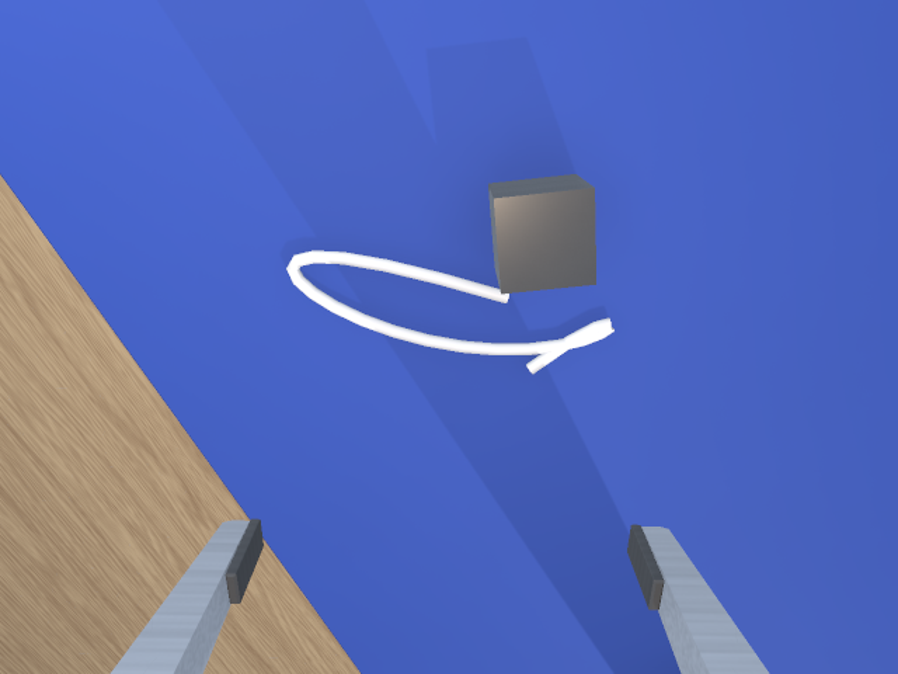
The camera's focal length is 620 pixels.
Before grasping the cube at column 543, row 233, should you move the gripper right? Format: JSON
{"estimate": true}
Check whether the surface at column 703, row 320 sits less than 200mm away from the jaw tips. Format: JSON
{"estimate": false}
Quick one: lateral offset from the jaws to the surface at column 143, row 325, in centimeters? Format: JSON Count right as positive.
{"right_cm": -16.9}
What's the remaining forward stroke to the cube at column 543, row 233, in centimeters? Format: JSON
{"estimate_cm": 15.2}
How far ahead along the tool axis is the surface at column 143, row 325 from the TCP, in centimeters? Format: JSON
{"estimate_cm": 19.7}
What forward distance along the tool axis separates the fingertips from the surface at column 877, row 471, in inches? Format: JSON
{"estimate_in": 7.8}
